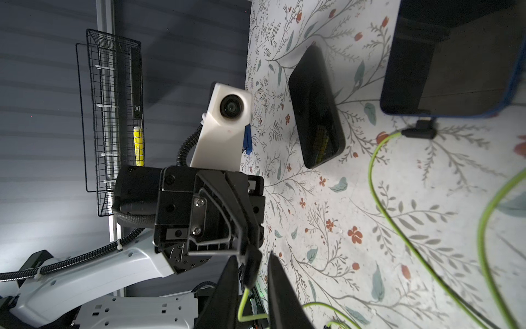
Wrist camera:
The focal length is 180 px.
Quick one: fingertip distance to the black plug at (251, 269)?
0.003 m.

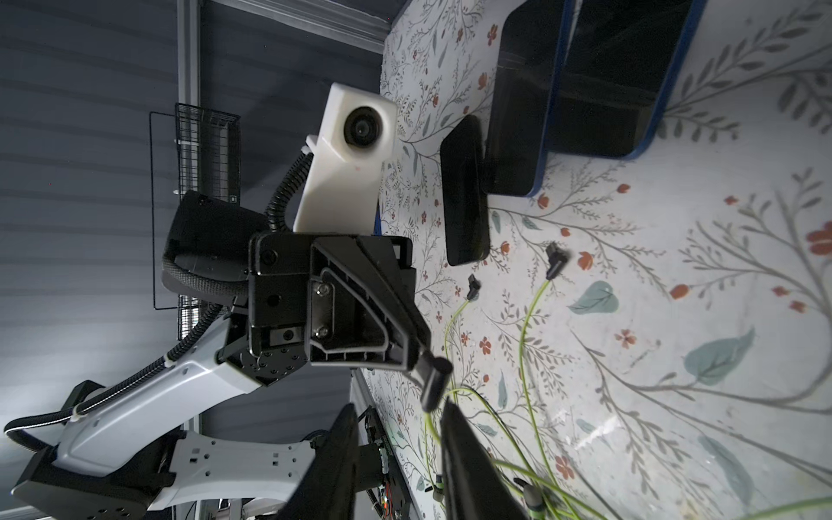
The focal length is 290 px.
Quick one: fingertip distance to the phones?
0.251 m.

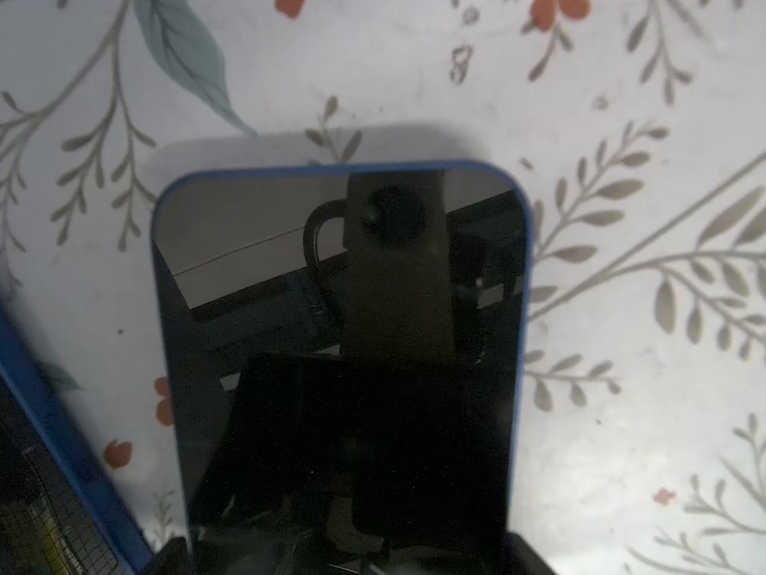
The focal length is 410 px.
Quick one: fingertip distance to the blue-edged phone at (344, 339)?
0.050 m.

